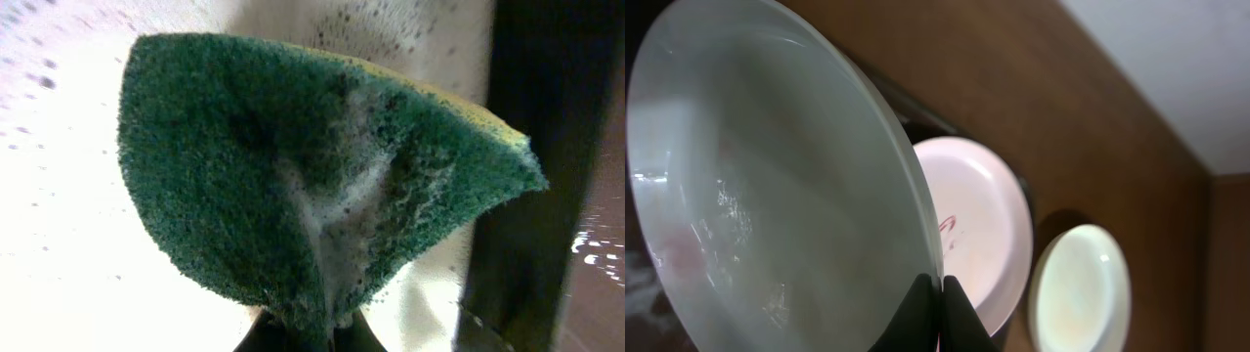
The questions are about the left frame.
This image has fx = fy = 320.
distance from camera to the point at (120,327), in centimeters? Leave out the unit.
11.0
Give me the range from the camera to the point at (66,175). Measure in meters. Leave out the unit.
0.095
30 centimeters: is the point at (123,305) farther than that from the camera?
Nope.
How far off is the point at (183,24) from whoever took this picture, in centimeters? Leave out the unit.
8.8
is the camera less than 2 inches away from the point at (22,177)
Nope.
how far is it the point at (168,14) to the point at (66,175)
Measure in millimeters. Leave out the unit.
57
